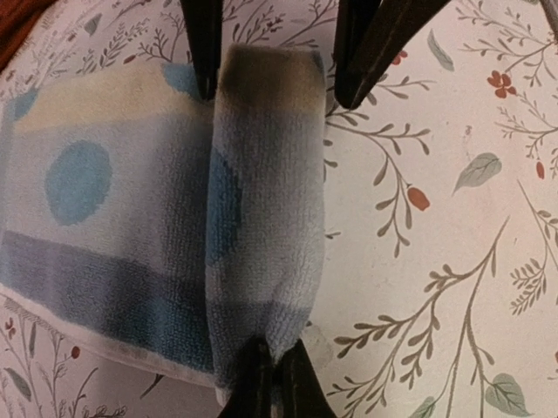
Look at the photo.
What distance is the spot at column 236, row 75 from the camera at?
A: 4.1 inches
B: 7.9 inches
A
Compute the depth of the spot at column 349, row 239 in camera coordinates.
A: 2.0 inches
B: 4.3 inches
C: 9.4 inches
B
How much is the distance from the spot at column 185, row 334 to the spot at column 517, row 257?
A: 5.5 inches
B: 3.2 inches
A
Let me know the depth of the spot at column 517, row 257.
A: 2.7 inches
B: 3.7 inches
C: 1.9 inches
B
